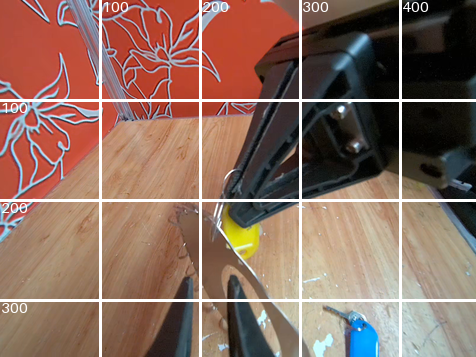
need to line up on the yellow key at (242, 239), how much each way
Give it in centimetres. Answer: Adjust 2.1 centimetres to the right and 0.2 centimetres up.
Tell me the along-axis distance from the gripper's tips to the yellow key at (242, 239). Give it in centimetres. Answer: Looks like 2.6 centimetres.
